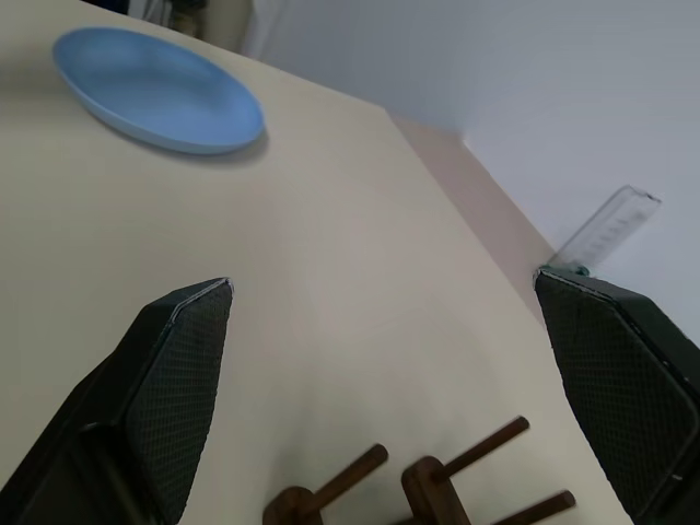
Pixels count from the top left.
| the surface at (483, 178) depth value (millimeters) | 784 |
| straight-line distance the surface at (584, 428) to the surface at (202, 339) (millimeters) | 76 |
| real distance the surface at (469, 141) to the surface at (483, 178) (millimeters) | 92 |
| farther one between the surface at (469, 141) and the surface at (202, 339) | surface at (469, 141) |
| the surface at (175, 438) ↔ the surface at (578, 255) distance (millimeters) | 701 |
| nearer item, the surface at (609, 266) vs the surface at (584, 428) | surface at (584, 428) |
| camera-to-surface at (175, 438) distance (millimeters) | 69 |
